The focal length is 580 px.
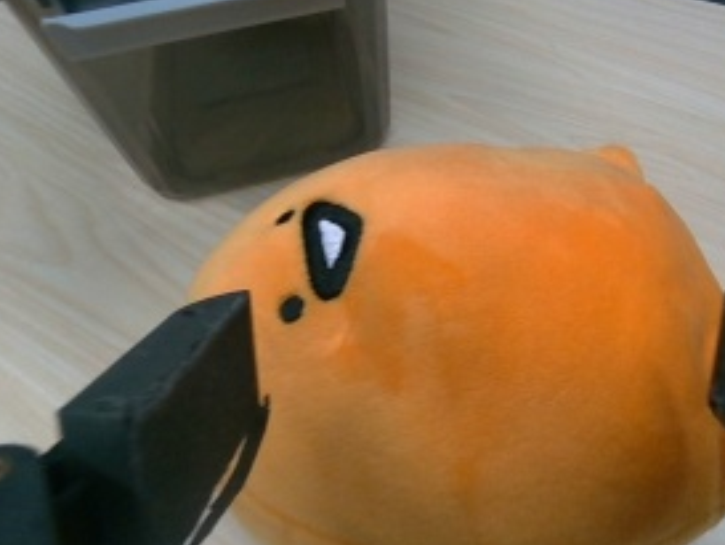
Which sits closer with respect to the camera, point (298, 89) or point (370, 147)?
point (298, 89)

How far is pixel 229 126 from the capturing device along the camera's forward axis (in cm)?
26.3

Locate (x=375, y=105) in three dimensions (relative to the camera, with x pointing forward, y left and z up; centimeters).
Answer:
(27.5, -0.7, 7.9)

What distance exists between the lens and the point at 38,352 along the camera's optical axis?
251mm

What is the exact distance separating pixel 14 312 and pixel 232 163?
0.368 feet

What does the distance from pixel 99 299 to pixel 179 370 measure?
0.693 ft

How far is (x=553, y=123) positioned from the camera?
0.295 metres

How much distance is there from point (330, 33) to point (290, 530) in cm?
19.1

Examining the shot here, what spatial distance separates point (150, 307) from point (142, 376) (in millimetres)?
196

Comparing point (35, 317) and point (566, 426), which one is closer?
point (566, 426)

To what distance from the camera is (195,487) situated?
0.253 ft

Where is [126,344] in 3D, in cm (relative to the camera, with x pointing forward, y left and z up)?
(24.7, 9.5, -2.9)

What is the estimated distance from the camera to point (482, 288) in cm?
8.9

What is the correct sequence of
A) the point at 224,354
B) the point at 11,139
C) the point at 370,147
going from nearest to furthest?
the point at 224,354
the point at 370,147
the point at 11,139

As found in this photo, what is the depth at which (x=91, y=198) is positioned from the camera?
1.008 feet

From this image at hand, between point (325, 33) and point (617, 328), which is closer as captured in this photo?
point (617, 328)

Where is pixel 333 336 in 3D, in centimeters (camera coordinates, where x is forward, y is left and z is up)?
(9.9, 0.5, -1.1)

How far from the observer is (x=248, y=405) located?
93mm

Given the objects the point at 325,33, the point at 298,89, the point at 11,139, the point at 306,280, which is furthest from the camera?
the point at 11,139

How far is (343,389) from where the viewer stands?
0.097m

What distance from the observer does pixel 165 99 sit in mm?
241

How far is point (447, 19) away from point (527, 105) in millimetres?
103

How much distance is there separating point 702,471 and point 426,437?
48 mm
